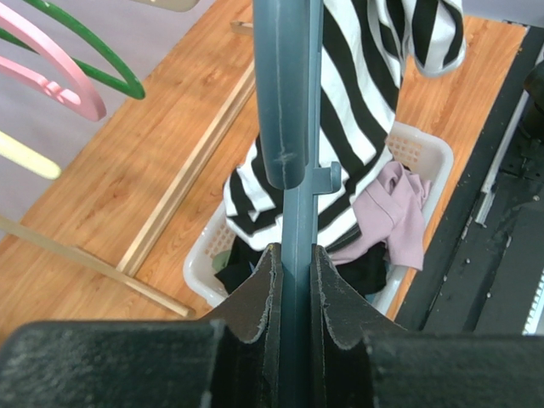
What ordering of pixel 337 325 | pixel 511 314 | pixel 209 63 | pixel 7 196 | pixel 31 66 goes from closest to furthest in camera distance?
pixel 337 325, pixel 511 314, pixel 31 66, pixel 7 196, pixel 209 63

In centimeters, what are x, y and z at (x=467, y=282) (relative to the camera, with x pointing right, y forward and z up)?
(28.0, 50.3, -11.3)

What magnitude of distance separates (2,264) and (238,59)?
24.26 inches

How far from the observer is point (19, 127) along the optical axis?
68.8cm

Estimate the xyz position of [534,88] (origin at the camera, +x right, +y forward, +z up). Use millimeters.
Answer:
(372, 490, 164)

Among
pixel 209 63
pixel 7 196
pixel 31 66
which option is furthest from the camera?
pixel 209 63

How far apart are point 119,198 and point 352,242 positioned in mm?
499

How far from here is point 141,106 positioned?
82.1 cm

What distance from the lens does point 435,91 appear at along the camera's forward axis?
0.667 meters

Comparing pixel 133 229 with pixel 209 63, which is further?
pixel 209 63

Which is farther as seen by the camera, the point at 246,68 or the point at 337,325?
the point at 246,68

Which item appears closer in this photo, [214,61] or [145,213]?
[145,213]

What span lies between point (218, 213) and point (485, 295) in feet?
1.290

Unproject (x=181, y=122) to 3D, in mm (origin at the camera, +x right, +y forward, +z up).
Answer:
(-184, 772, 167)

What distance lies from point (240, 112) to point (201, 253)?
1.135 ft

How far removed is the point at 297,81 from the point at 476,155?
61.5 cm

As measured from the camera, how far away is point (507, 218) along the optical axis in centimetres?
52.8

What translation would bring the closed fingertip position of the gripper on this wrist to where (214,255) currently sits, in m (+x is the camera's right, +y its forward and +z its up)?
(-0.092, 0.384, -0.054)

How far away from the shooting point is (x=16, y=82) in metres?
0.657

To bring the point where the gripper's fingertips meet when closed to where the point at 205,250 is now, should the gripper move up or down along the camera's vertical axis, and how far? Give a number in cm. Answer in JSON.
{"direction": "down", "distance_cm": 4.5}

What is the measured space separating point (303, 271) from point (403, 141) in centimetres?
46.7

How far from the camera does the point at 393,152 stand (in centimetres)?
54.8

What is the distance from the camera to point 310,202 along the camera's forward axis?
0.403ft

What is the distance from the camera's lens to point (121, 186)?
2.399ft

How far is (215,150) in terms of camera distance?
0.719 metres

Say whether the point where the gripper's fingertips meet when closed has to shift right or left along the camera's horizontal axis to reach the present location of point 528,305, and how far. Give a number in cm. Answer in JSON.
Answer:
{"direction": "right", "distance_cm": 33.9}

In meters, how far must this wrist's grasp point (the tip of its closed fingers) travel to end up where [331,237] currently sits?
0.239
